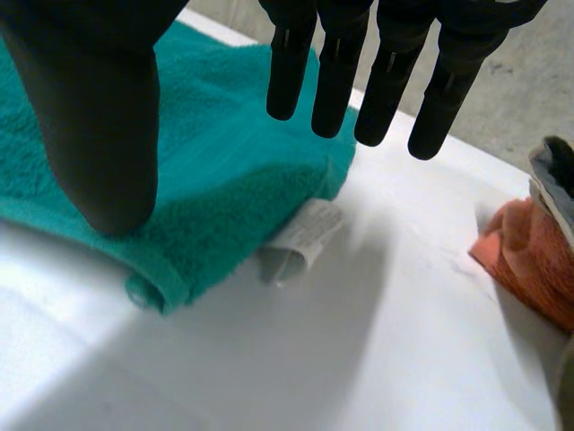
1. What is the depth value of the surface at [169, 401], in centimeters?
10.9 cm
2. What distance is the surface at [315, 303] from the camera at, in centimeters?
15.7 cm
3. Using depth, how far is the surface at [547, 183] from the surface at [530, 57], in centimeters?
37.1 cm
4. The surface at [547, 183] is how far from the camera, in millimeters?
201 mm
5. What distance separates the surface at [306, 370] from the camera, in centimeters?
13.1 cm
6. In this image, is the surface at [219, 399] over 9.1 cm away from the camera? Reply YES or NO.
YES
